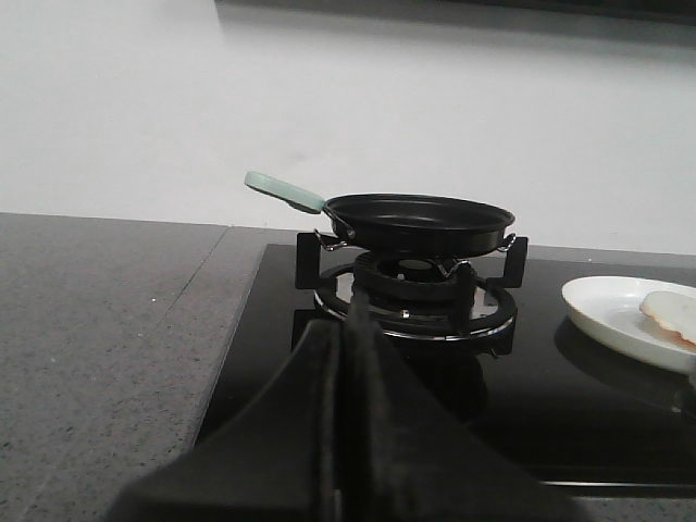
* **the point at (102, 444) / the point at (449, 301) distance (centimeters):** 26.8
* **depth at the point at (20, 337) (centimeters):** 37.6
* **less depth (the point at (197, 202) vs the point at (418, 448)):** point at (418, 448)
